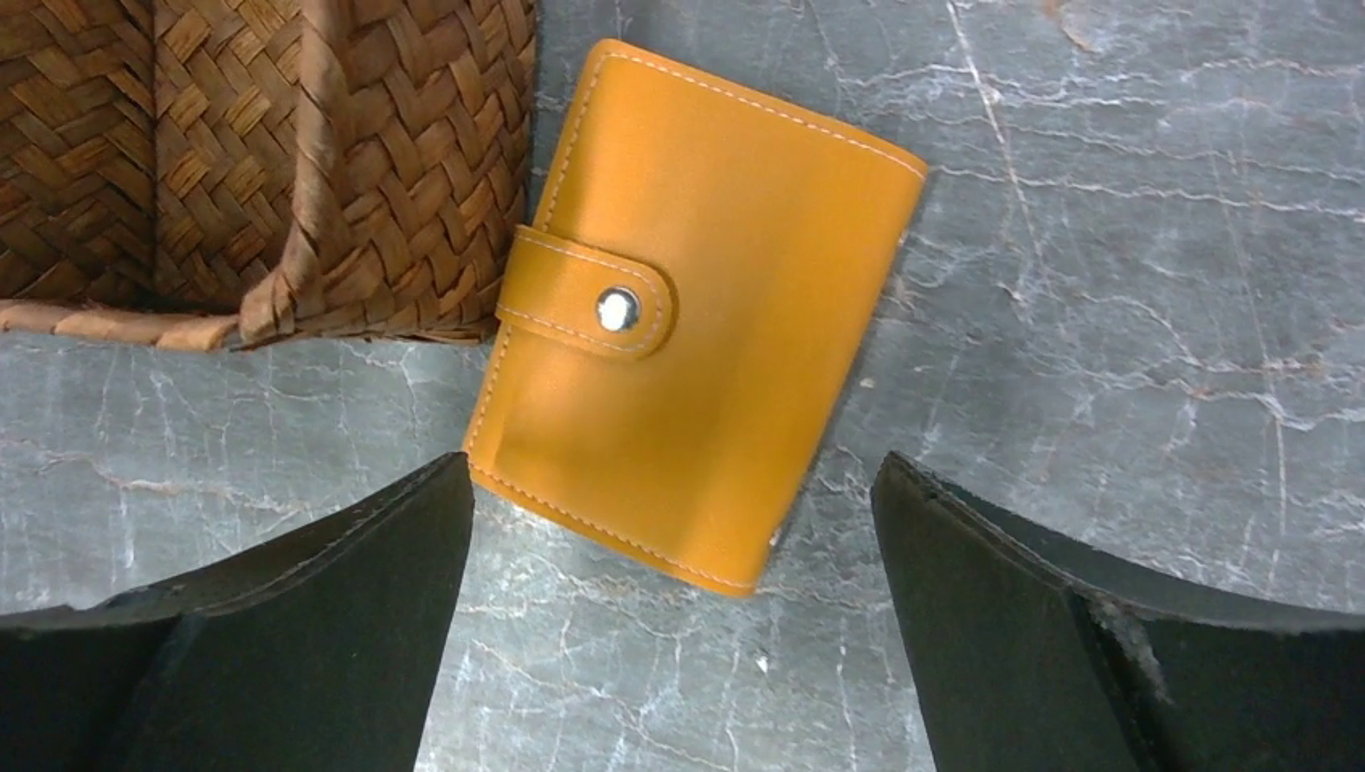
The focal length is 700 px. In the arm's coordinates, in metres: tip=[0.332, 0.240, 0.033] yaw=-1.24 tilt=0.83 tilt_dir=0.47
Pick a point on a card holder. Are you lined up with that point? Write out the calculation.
Card holder: at (699, 264)
Where the gripper would land if it went straight down: (674, 462)
Error right in the picture ≈ 0.005 m
Error up in the picture ≈ 0.043 m
Picture right, in the arm's axes = (cos(yaw), sin(yaw)) = (cos(-1.24), sin(-1.24)) = (0.325, -0.946)
Picture up, in the arm's axes = (-sin(yaw), cos(yaw)) = (0.946, 0.325)
Move = error right × picture right + error up × picture up = 0.005 × (0.325, -0.946) + 0.043 × (0.946, 0.325) = (0.042, 0.009) m
New position = tip + move = (0.332, 0.240) + (0.042, 0.009) = (0.374, 0.249) m
Length of the move = √(0.042² + 0.009²) = 0.043 m
Lined up (within 0.02 m)? 0.043 ≥ 0.02, so no
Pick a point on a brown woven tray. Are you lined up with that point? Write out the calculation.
Brown woven tray: at (263, 148)
Where the gripper would land if it went straight down: (674, 462)
Error right in the picture ≈ -0.113 m
Error up in the picture ≈ 0.078 m
Picture right, in the arm's axes = (cos(yaw), sin(yaw)) = (cos(-1.24), sin(-1.24)) = (0.325, -0.946)
Picture up, in the arm's axes = (-sin(yaw), cos(yaw)) = (0.946, 0.325)
Move = error right × picture right + error up × picture up = -0.113 × (0.325, -0.946) + 0.078 × (0.946, 0.325) = (0.037, 0.132) m
New position = tip + move = (0.332, 0.240) + (0.037, 0.132) = (0.369, 0.372) m
Length of the move = √(0.037² + 0.132²) = 0.137 m
Lined up (within 0.02 m)? 0.137 ≥ 0.02, so no
